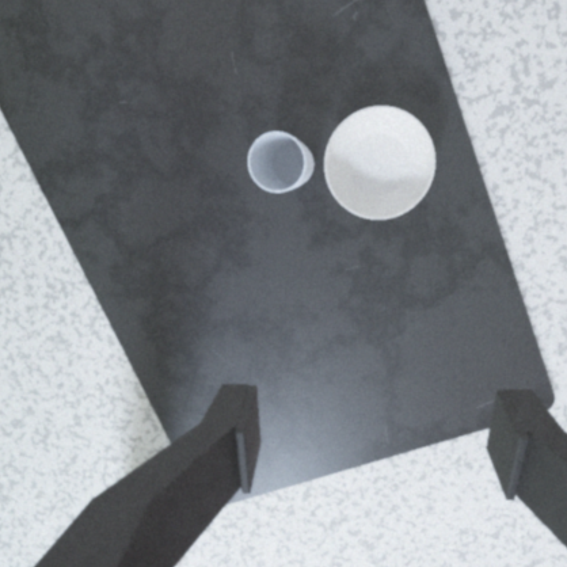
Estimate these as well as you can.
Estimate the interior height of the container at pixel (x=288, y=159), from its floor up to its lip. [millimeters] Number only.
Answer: 66
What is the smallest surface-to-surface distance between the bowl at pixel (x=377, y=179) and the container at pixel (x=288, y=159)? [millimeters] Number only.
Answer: 10
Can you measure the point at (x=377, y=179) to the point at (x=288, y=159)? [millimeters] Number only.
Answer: 74
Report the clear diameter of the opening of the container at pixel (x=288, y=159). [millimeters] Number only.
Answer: 37
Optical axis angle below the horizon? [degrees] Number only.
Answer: 73
